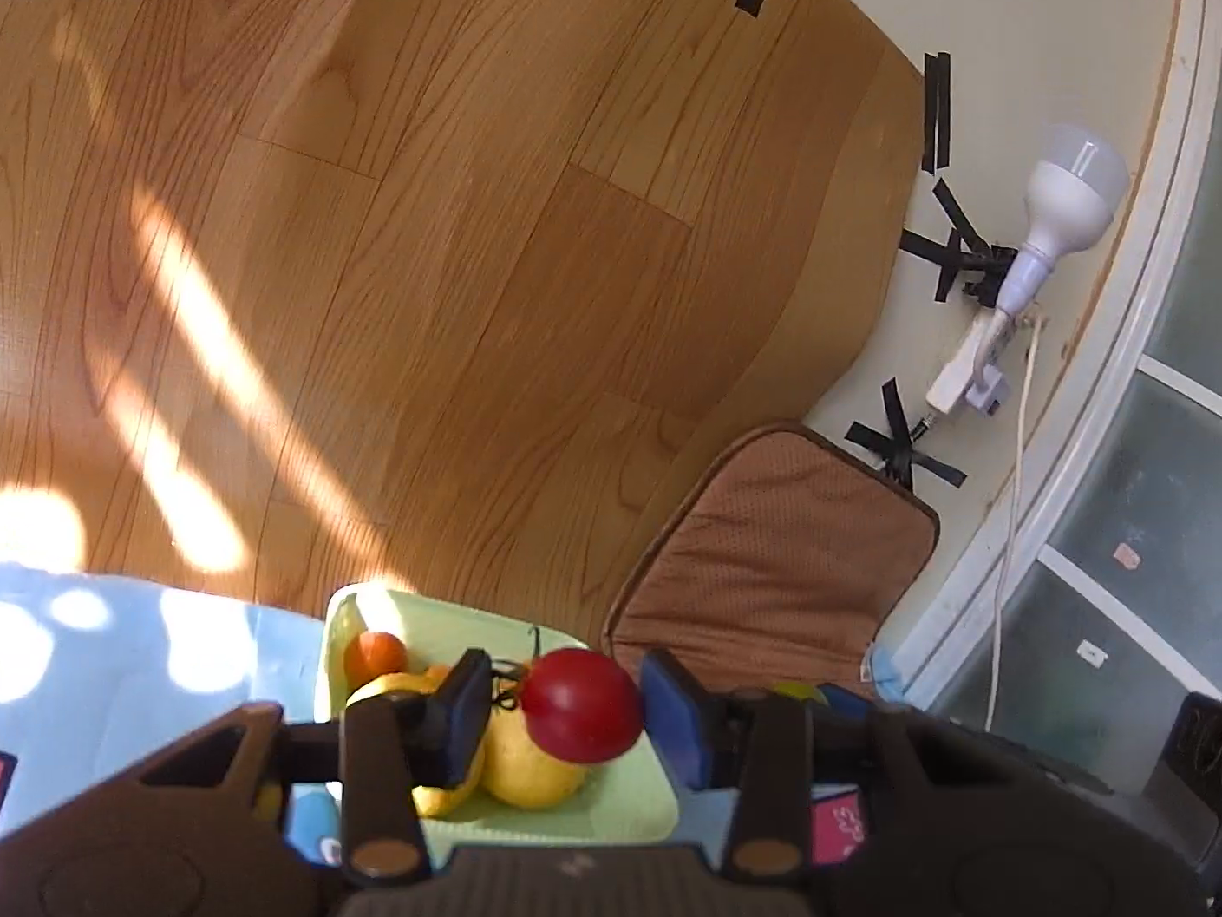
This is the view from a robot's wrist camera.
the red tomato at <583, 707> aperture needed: 2.7 centimetres
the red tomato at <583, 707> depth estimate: 13.9 centimetres
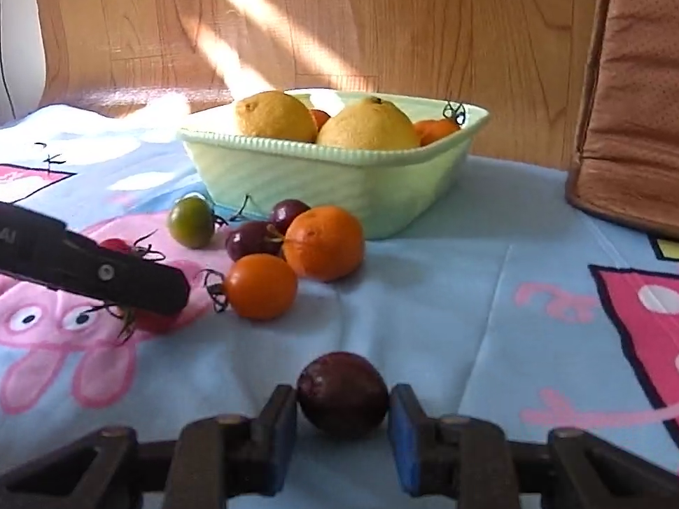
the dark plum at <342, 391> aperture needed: 2.7 centimetres
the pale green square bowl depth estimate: 26.2 centimetres
